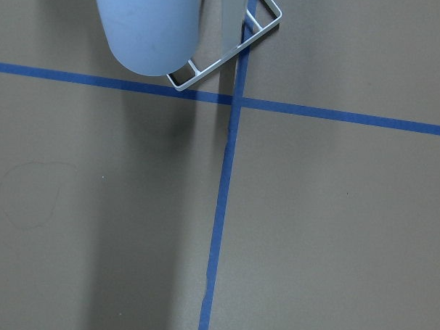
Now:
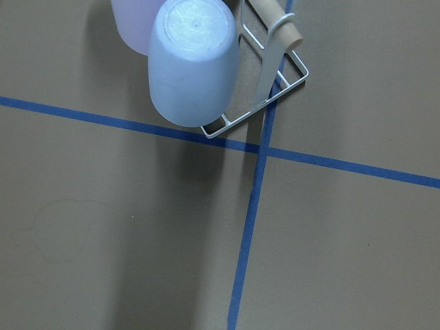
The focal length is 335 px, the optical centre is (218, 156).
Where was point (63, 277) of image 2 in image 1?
[36, 242]
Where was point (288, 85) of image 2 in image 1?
[260, 29]
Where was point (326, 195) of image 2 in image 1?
[303, 145]
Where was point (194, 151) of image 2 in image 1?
[164, 106]
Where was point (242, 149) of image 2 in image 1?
[215, 100]
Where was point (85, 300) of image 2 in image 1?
[60, 264]
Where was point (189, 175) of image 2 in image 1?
[160, 130]
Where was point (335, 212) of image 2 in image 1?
[313, 162]
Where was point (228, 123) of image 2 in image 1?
[198, 73]
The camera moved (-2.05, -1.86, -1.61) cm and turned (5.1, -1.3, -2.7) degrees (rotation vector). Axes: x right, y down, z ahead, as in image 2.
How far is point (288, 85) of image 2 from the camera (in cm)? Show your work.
Match in image 1: (260, 29)
Lens distortion: small
Corrected for the turn = (260, 29) rotated by (-5.1, 1.3, 2.7) degrees = (272, 64)
Parallax in y = 64 − 85 = -21 px
Pixels from centre = 64 − 156 = -92 px
Depth = (focal length × move down − pixels from centre × move ahead) / parallax = (335 × (-1.86) − (-92) × (-1.61)) / (-21) = (-623.1 − 148.12) / (-21) = -771.22 / (-21) = 36.7 cm
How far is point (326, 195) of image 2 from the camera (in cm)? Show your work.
Match in image 1: (303, 145)
Lens distortion: small
Corrected for the turn = (303, 145) rotated by (-5.1, 1.3, 2.7) degrees = (311, 179)
Parallax in y = 179 − 195 = -16 px
Pixels from centre = 179 − 156 = 23 px
Depth = (focal length × move down − pixels from centre × move ahead) / parallax = (335 × (-1.86) − 23 × (-1.61)) / (-16) = (-623.1 − (-37.03)) / (-16) = -586.07 / (-16) = 36.6 cm
